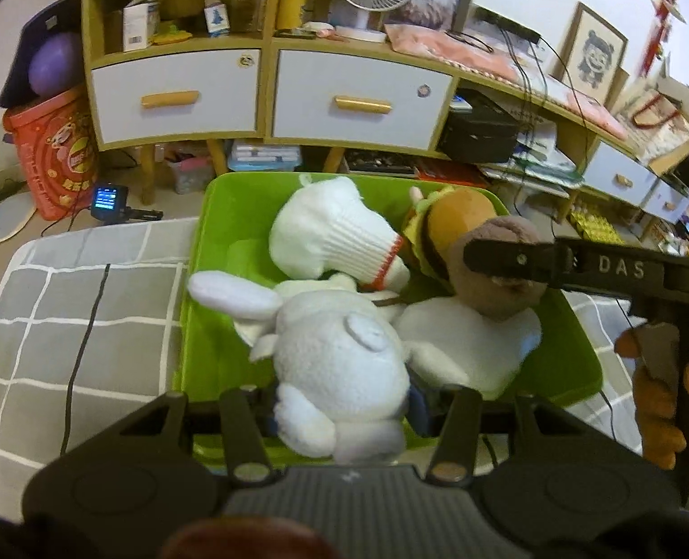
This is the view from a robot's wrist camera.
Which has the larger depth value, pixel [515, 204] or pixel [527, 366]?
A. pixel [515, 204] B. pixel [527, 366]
A
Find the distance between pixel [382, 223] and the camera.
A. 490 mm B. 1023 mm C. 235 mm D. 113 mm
C
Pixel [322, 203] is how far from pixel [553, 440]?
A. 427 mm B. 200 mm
B
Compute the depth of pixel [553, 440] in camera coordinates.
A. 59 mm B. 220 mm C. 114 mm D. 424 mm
A
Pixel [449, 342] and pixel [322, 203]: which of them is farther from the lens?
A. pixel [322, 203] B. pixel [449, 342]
A
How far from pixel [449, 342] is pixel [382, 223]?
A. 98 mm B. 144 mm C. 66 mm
A
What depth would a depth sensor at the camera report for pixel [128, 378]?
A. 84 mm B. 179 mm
B
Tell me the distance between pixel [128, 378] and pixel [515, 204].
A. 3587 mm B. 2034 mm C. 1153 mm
C
